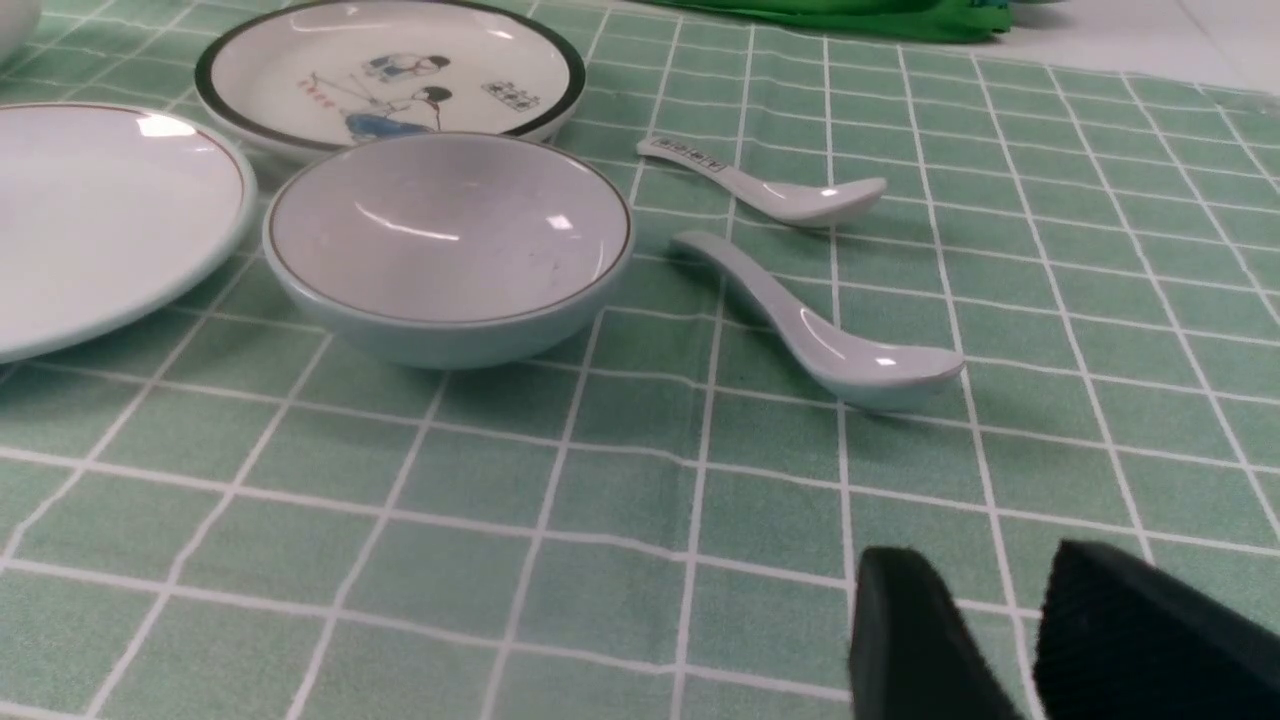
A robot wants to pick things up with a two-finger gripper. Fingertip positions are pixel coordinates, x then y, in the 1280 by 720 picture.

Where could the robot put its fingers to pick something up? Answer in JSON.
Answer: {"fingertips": [[725, 351], [823, 295]]}

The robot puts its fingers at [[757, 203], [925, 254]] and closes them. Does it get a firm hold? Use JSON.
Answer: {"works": false, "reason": "slips"}

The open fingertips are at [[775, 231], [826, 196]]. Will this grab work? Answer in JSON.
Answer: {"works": true}

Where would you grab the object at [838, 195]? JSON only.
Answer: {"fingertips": [[763, 243], [909, 214]]}

